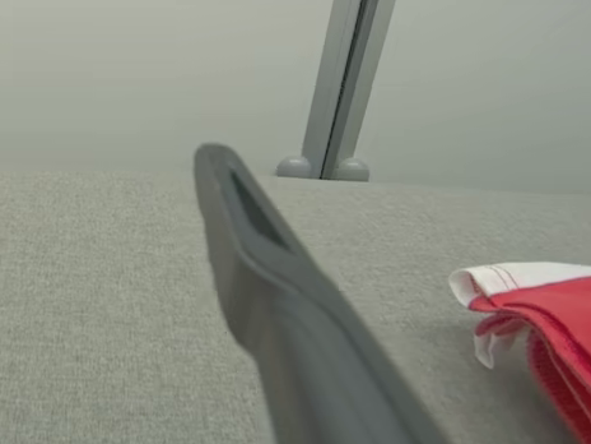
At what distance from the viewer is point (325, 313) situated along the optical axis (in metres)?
0.08

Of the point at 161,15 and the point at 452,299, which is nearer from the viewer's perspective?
the point at 452,299

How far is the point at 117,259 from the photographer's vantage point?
0.33m

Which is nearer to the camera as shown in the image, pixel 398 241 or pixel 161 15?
pixel 398 241

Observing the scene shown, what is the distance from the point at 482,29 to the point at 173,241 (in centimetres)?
52.0

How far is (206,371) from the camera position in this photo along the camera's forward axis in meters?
0.28

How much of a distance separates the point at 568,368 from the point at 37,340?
20.2cm

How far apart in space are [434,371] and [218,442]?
10.8 cm

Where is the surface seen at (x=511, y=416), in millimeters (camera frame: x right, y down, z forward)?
(83, 77, 304)

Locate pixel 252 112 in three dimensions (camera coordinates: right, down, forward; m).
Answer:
(-0.046, -0.124, 0.733)

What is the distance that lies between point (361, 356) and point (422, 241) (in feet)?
1.14

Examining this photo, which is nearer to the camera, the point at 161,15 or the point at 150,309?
the point at 150,309

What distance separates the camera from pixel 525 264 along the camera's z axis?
325mm

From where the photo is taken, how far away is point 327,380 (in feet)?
0.24

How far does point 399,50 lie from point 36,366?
0.59 meters

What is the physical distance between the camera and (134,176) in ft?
1.40

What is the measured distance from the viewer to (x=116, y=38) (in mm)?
642

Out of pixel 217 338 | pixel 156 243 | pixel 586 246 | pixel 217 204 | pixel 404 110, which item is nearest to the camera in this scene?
pixel 217 204

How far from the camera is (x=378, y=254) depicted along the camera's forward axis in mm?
393

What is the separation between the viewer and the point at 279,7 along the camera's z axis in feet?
2.20

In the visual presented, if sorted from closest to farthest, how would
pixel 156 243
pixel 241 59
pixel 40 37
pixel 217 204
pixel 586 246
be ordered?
pixel 217 204, pixel 156 243, pixel 586 246, pixel 40 37, pixel 241 59

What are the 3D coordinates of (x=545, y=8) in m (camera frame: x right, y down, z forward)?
(0.263, -0.232, 0.749)

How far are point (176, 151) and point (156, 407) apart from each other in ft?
1.66
